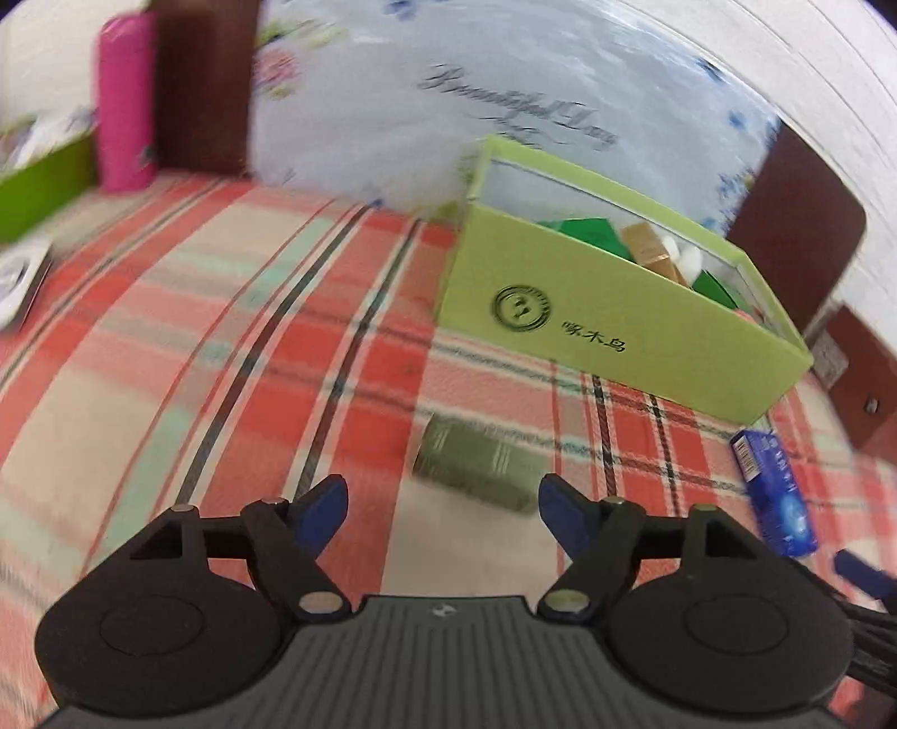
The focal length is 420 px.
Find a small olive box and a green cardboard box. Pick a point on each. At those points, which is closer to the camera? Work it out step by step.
Small olive box: at (477, 471), depth ≈ 17.9 cm
Green cardboard box: at (617, 326), depth ≈ 23.4 cm
Compare the depths: 17.9 < 23.4
Closer: small olive box
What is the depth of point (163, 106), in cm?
29.1
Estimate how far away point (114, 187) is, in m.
0.289
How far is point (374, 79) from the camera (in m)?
0.282
